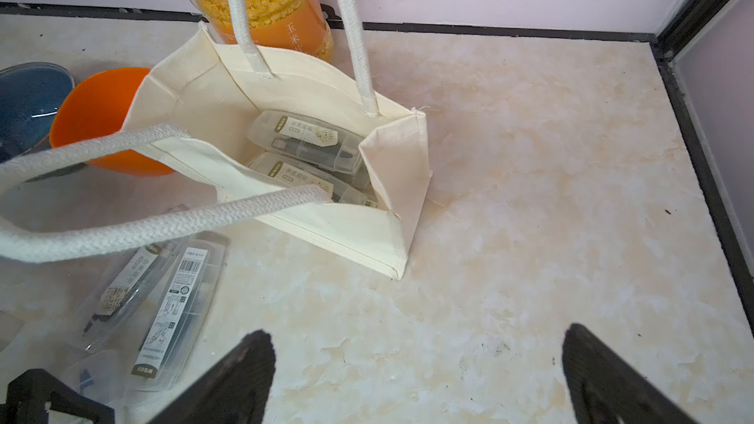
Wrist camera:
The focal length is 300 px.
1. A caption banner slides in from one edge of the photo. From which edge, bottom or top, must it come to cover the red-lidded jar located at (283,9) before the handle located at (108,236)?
Top.
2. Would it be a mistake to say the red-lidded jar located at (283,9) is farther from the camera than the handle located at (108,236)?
No.
